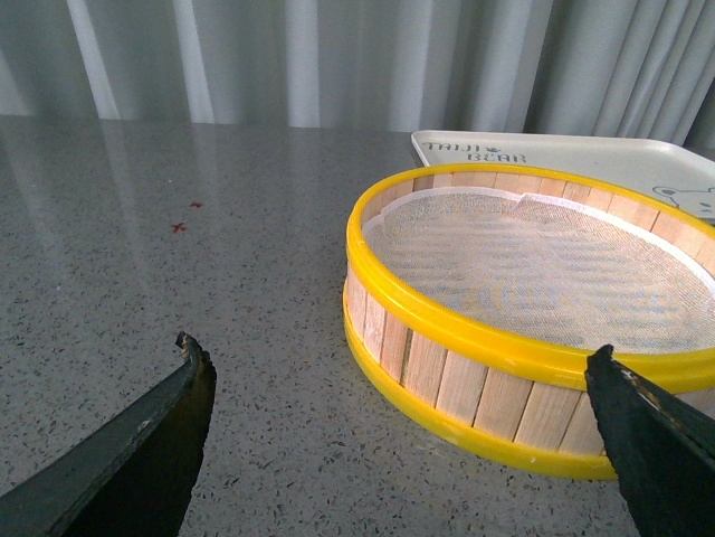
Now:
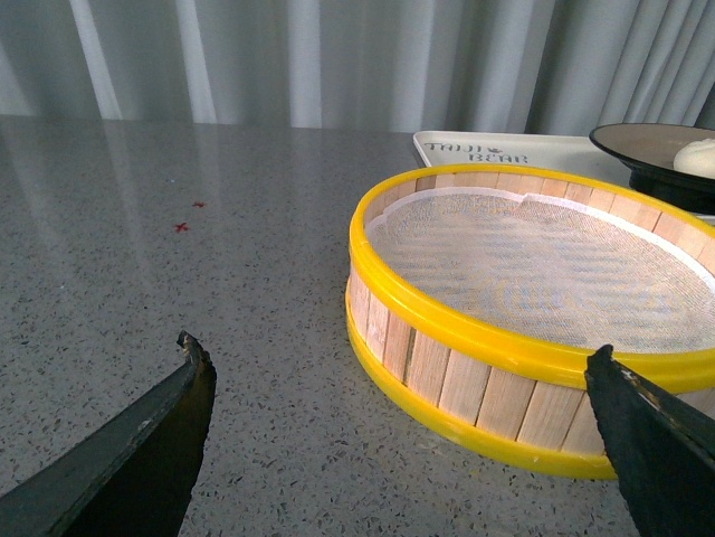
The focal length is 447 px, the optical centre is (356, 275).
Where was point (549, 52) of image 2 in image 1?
[547, 50]
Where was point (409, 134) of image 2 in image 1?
[407, 134]
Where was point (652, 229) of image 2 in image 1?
[650, 229]
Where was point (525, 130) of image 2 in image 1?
[524, 129]
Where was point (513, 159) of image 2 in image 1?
[511, 158]
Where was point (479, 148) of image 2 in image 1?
[478, 147]
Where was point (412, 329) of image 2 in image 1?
[409, 330]
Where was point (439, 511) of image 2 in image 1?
[436, 513]
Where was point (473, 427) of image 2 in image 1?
[470, 428]
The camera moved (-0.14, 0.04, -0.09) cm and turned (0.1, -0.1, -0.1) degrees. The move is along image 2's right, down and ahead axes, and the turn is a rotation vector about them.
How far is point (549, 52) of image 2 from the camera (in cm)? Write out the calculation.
Match in image 1: (547, 50)
Lens distortion: small
Without the rotation = (547, 50) rotated by (-0.1, 0.1, 0.1) degrees = (548, 51)
Parallax in x = 548 - 549 = -1 px, too small to triangulate
Depth by eye: about 64.3 cm
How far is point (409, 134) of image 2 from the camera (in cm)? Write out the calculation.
Match in image 1: (407, 134)
Lens distortion: small
Without the rotation = (407, 134) rotated by (-0.1, 0.1, 0.1) degrees = (408, 135)
Parallax in x = 408 - 409 = -1 px, too small to triangulate
Depth by eye: about 67.1 cm
